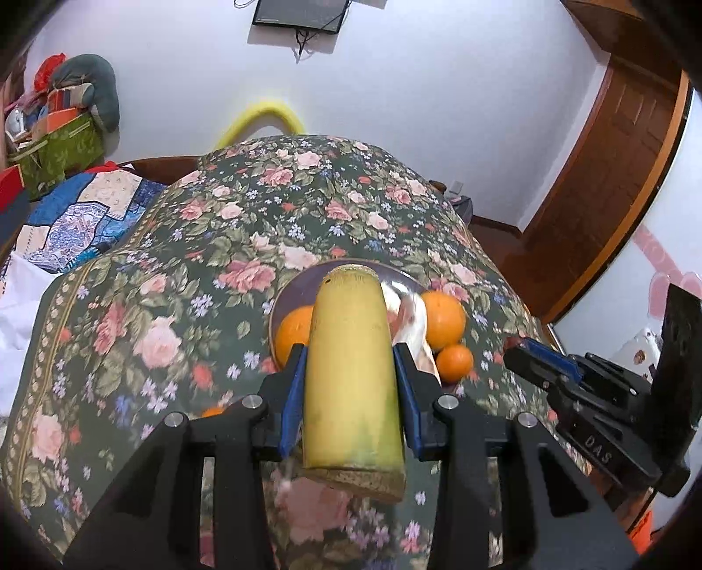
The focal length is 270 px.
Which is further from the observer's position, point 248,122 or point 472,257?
point 248,122

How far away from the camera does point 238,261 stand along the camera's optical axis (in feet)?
0.971

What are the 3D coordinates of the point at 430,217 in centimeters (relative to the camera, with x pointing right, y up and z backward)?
(15.6, 13.0, -51.3)

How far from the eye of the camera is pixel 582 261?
1.428 m

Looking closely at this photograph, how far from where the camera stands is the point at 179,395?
0.540 ft

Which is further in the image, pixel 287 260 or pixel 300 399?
pixel 287 260

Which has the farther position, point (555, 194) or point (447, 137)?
point (555, 194)

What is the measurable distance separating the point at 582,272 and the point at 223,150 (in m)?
2.199

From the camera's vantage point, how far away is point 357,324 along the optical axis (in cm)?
11.0

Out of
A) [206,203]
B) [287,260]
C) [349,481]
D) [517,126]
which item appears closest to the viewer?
[349,481]

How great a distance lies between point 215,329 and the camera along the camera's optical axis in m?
0.216

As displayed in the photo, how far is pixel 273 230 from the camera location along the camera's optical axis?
36.8 cm

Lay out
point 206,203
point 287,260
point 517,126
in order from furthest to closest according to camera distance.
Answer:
1. point 517,126
2. point 206,203
3. point 287,260

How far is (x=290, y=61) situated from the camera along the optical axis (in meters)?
0.933

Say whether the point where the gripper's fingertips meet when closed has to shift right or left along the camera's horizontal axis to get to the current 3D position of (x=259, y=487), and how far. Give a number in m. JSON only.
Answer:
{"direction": "left", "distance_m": 0.022}

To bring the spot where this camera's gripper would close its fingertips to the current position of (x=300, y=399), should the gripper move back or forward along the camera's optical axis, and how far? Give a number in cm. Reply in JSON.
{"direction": "back", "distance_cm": 4.0}

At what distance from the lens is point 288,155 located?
1.664 ft

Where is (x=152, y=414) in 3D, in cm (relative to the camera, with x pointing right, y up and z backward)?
(-14.9, -9.8, -14.2)

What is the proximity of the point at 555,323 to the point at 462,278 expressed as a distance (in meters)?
1.227

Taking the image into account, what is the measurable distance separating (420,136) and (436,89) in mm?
316

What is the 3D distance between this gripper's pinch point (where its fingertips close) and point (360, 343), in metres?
0.030

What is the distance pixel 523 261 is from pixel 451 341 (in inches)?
83.43

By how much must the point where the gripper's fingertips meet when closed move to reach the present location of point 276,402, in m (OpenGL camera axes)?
(-0.024, -0.004, 0.051)

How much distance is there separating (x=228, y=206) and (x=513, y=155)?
195.6 centimetres

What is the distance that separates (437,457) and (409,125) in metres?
1.594

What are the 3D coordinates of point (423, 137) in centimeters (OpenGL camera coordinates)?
(41.9, 85.6, -138.4)

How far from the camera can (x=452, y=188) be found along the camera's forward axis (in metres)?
1.708
